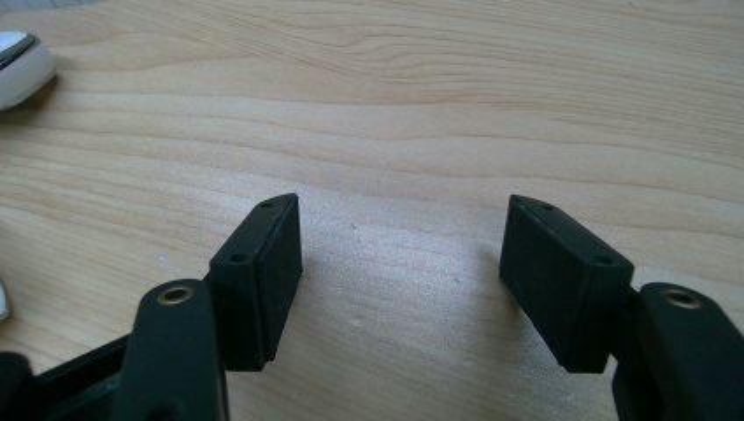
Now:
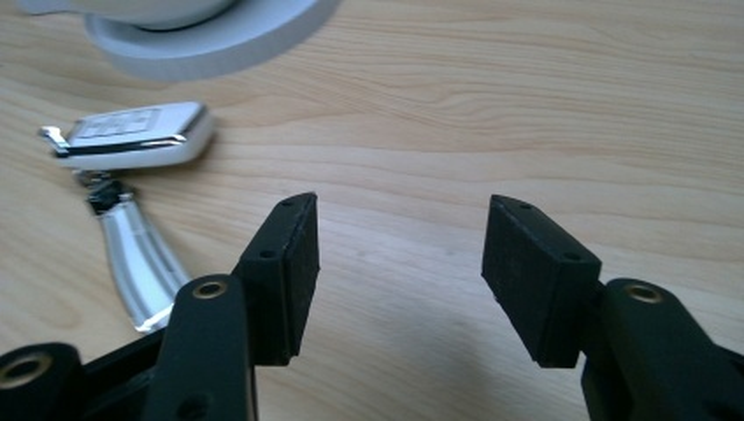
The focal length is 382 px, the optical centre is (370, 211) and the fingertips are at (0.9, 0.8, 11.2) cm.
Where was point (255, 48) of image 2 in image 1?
out of view
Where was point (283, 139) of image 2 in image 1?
[151, 87]
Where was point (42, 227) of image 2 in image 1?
out of view
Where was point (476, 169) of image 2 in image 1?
[391, 124]
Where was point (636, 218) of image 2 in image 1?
[570, 181]
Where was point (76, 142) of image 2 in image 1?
out of view
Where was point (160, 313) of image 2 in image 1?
out of view
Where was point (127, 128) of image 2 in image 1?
out of view
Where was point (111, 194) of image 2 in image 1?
out of view
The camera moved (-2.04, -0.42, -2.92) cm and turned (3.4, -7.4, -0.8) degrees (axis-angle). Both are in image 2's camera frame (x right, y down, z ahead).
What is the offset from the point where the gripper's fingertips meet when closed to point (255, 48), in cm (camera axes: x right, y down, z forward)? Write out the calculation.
In image 1: out of view, so can't triangulate
Depth by eye ≈ 21.1 cm
Right of the camera = (x - centre x) * depth / focal length = (255 - 370) * 21.1 / 382 = -6.4 cm
Down from the camera = (y - centre y) * depth / focal length = (48 - 211) * 21.1 / 382 = -9.0 cm
From the fingertips = (right, down, depth) - fingertips = (-6.4, -9.0, 21.1) - (0.9, 0.8, 11.2) = (-7.3, -9.8, 9.9) cm
Between the fingers? no
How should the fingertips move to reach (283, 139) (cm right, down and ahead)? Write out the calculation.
In image 1: (151, 87)
Lens distortion: small
With the camera's turn undone = (151, 87) rotated by (-3.4, 7.4, 0.8) degrees = (217, 116)
Parallax in x = 217 - 283 = -66 px
Pixels from centre = 217 - 370 = -153 px
Depth = (focal length * move right - pixels from centre * move ahead) / parallax = (382 * (-2.04) - (-153) * (-2.92)) / (-66) = (-779.28 - 446.76) / (-66) = -1226.04 / (-66) = 18.6 cm
Right of the camera = (x - centre x) * depth / focal length = (283 - 370) * 18.6 / 382 = -4.2 cm
Down from the camera = (y - centre y) * depth / focal length = (139 - 211) * 18.6 / 382 = -3.5 cm
From the fingertips = (right, down, depth) - fingertips = (-4.2, -3.5, 18.6) - (0.9, 0.8, 11.2) = (-5.1, -4.3, 7.4) cm
Between the fingers? no
